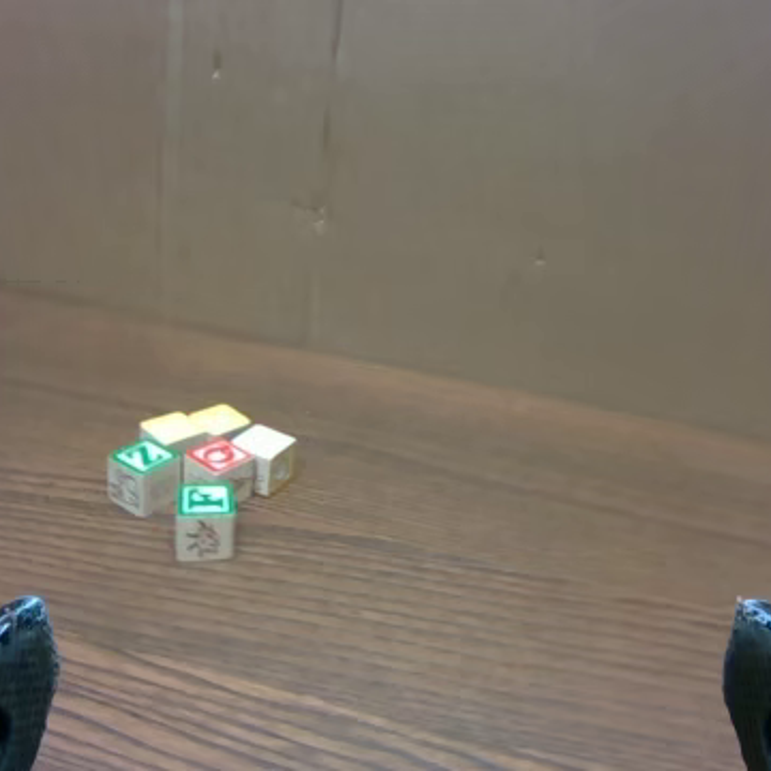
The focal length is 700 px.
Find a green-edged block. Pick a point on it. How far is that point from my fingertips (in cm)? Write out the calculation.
Where the fingertips would meet: pixel (384, 637), depth: about 9.5 cm
Green-edged block: pixel (204, 500), depth: about 37.4 cm
Ahead = object depth - fingertip depth = 37.4 - 9.5 = 27.9 cm
Right of the fingertips: about -9.7 cm
Down from the fingertips: about 2.8 cm
Total distance = sqrt(ahead^2 + right^2 + down^2) = sqrt(27.9^2 + (-9.7)^2 + 2.8^2) = 29.7 cm
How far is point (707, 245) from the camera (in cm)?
55.7
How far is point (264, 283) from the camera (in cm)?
64.0
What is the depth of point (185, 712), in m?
0.291
